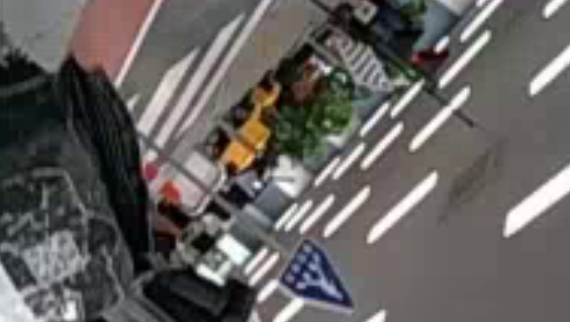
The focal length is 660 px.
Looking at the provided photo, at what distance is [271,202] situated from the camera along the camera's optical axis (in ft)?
38.018

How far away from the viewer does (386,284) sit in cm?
645.4

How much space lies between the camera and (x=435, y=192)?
724.4 cm

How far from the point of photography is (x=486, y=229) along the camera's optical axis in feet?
17.088

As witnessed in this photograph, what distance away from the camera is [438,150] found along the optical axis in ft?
27.980

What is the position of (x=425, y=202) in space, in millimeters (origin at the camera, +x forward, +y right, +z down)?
(7293, 1498, 442)

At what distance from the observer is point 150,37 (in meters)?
4.135

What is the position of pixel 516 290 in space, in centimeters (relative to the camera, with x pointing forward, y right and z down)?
(411.3, 138.1, 77.7)

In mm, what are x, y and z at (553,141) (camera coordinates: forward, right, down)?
(5285, 2051, -154)

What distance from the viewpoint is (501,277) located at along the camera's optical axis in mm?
4414

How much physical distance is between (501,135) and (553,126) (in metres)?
1.093

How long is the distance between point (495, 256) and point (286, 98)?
24.025 ft

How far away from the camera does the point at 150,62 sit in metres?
4.514

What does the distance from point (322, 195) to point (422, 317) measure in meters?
6.441

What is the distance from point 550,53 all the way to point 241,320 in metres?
6.259

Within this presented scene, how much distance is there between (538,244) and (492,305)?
47.7 cm

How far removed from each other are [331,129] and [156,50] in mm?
7653

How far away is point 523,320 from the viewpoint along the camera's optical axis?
12.387 feet
